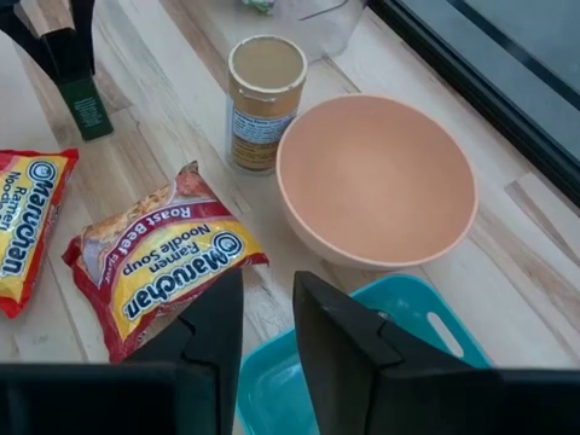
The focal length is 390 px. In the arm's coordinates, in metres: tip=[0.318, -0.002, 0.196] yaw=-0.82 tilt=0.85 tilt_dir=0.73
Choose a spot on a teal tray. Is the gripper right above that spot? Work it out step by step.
Teal tray: pixel (274, 410)
Spot straight below the gripper: (241, 373)
Offset right in the image: about 0.023 m
Offset up in the image: about -0.025 m
Image right, in the arm's axes = (cos(yaw), sin(yaw)) = (cos(-0.82), sin(-0.82)) = (0.682, -0.731)
Image up, in the arm's axes = (-sin(yaw), cos(yaw)) = (0.731, 0.682)
Move = offset right * image right + offset up * image up = 0.023 * (0.682, -0.731) + (-0.025) * (0.731, 0.682) = (-0.003, -0.034) m
Goal = tip + move = (0.318, -0.002) + (-0.003, -0.034) = (0.315, -0.036) m
Distance to move = sqrt((-0.003)^2 + (-0.034)^2) = 0.034 m
Lined up (within 0.02 m)? 0.034 >= 0.02, so no
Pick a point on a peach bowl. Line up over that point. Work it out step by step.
Peach bowl: pixel (376, 180)
Spot straight below the gripper: (241, 373)
Offset right in the image: about 0.121 m
Offset up in the image: about 0.159 m
Image right, in the arm's axes = (cos(yaw), sin(yaw)) = (cos(-0.82), sin(-0.82)) = (0.682, -0.731)
Image up, in the arm's axes = (-sin(yaw), cos(yaw)) = (0.731, 0.682)
Move = offset right * image right + offset up * image up = 0.121 * (0.682, -0.731) + 0.159 * (0.731, 0.682) = (0.199, 0.020) m
Goal = tip + move = (0.318, -0.002) + (0.199, 0.020) = (0.517, 0.018) m
Distance to move = sqrt(0.199^2 + 0.020^2) = 0.200 m
Lined up to begin with (within 0.02 m)? 0.200 >= 0.02, so no
